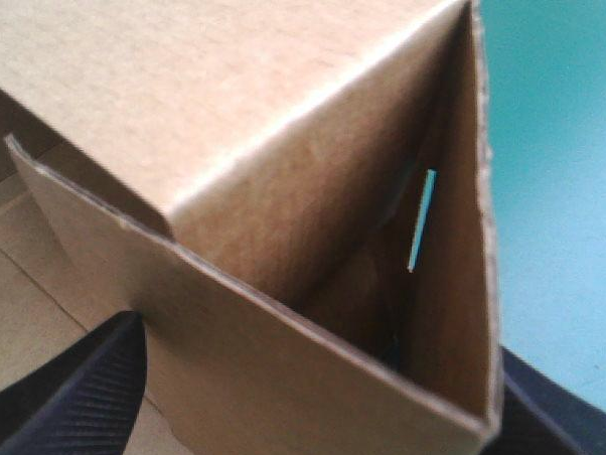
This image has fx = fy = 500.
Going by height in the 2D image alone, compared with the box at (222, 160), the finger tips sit lower.
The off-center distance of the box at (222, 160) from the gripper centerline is 0.5 in left.
